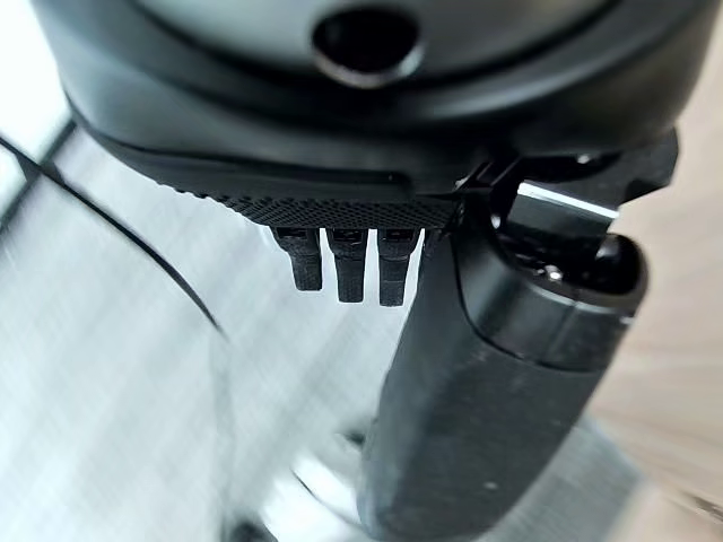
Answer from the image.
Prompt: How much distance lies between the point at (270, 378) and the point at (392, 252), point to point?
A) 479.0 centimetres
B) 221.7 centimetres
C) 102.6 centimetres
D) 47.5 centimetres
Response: D

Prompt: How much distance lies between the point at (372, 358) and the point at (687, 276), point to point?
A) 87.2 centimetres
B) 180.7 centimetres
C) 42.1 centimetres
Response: C

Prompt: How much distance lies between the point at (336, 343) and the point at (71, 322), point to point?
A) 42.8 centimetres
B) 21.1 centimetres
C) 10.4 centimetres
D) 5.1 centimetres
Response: A

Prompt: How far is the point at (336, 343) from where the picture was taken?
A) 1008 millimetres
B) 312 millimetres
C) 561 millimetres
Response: C

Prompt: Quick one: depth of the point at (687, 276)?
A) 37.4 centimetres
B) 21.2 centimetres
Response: B

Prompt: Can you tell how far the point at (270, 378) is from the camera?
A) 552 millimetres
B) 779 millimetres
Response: A

